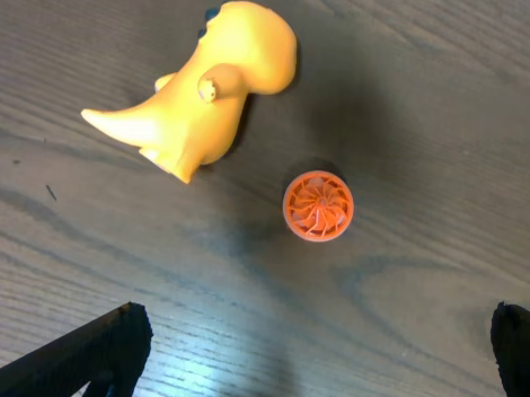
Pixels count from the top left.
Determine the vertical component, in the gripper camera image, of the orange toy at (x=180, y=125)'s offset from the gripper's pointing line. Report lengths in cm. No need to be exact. up by 1 centimetre
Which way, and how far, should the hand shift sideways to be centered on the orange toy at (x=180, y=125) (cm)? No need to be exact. left by 8 centimetres
